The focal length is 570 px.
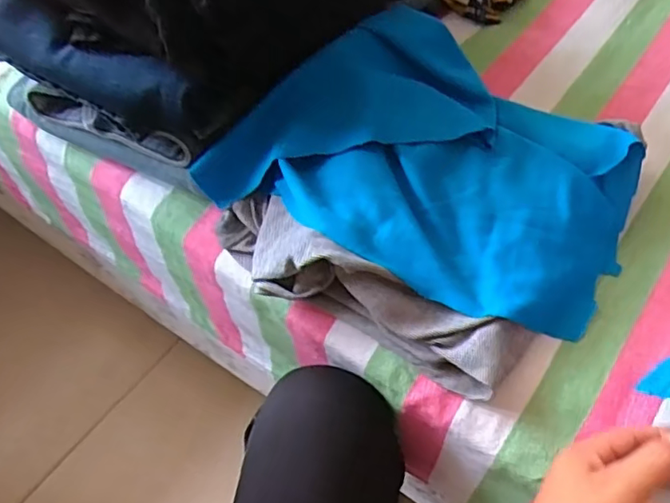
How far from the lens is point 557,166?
16.27 inches

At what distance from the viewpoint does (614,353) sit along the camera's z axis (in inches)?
14.65

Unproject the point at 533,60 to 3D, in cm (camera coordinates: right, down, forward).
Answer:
(19.4, -18.4, 54.3)

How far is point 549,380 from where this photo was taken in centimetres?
37.0

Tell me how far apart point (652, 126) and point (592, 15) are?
0.16m

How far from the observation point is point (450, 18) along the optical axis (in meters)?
0.58

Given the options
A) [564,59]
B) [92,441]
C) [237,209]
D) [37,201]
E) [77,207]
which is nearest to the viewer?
[237,209]

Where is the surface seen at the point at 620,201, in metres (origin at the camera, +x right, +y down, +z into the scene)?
(0.215, -0.038, 0.410)

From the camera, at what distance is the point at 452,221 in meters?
0.40

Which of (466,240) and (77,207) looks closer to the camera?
(466,240)

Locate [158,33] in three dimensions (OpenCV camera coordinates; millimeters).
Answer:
(-110, -138, 388)

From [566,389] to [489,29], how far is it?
0.38m

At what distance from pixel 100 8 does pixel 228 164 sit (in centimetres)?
13.0

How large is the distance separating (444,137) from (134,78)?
0.740 ft

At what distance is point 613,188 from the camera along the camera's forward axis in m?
0.41

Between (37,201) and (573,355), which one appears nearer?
(573,355)

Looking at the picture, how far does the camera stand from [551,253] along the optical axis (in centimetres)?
38.8

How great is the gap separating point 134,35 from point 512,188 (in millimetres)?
282

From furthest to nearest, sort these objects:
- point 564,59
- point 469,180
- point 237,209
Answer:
point 564,59 → point 237,209 → point 469,180

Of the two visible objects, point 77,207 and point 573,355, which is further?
point 77,207

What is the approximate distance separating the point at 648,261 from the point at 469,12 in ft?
1.03

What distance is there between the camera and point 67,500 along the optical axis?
0.83 meters

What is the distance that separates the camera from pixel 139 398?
2.874ft
